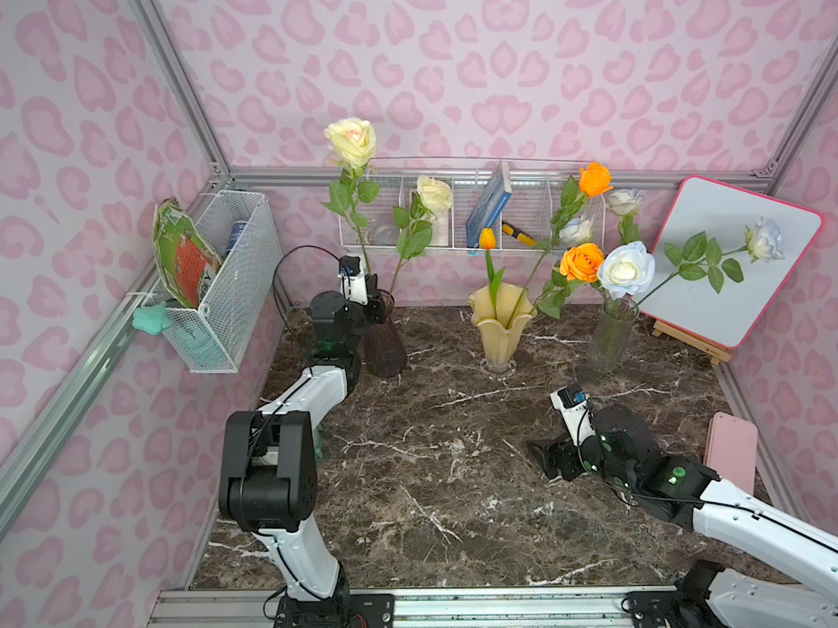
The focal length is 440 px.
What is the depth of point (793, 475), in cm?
95.3
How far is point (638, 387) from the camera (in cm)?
105.7
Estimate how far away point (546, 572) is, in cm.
80.0
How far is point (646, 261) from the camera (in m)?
0.671
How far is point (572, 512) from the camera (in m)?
0.868
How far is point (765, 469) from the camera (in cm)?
94.1
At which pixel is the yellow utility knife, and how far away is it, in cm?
(511, 229), 99.9 cm
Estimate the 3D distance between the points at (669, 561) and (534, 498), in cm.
26.6
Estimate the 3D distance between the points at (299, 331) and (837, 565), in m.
1.145
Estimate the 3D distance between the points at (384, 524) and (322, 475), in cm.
17.3
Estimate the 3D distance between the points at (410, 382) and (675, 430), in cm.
62.1
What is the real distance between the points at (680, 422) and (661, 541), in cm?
27.8
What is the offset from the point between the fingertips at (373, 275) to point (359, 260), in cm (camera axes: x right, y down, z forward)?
0.2, -0.8, -12.0
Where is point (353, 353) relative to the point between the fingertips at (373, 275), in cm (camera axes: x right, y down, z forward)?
0.0, 15.7, -15.4
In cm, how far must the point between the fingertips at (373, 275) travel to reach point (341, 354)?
22.0
